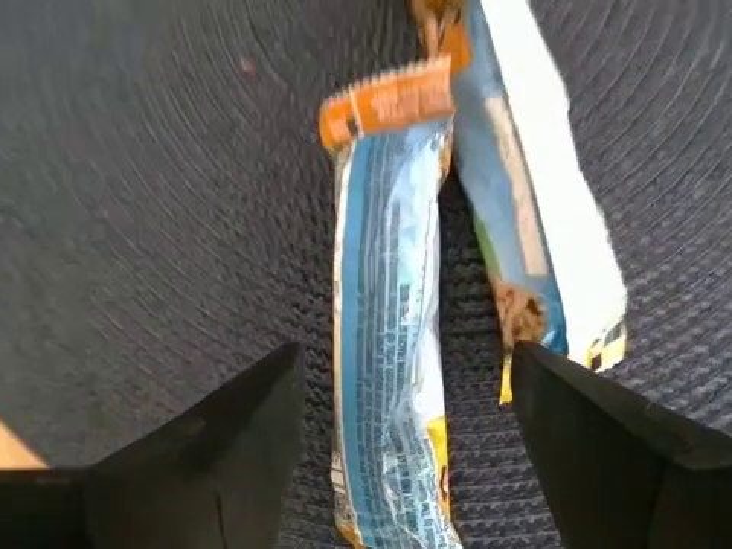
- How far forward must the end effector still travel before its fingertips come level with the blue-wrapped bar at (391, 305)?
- 0.5 in.
